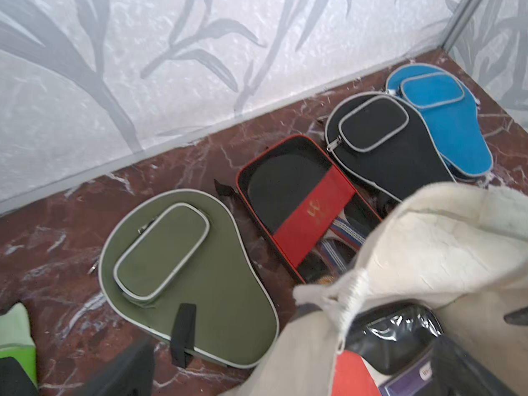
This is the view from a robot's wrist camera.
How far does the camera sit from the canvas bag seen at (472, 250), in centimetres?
The canvas bag seen at (472, 250) sits about 23.7 centimetres away.

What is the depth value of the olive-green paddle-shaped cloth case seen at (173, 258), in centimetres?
About 41.1 centimetres from the camera.

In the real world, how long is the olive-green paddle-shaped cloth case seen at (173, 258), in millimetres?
About 252 millimetres, I think.

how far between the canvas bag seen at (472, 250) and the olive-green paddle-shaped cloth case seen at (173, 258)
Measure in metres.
That's roughly 0.374 metres.

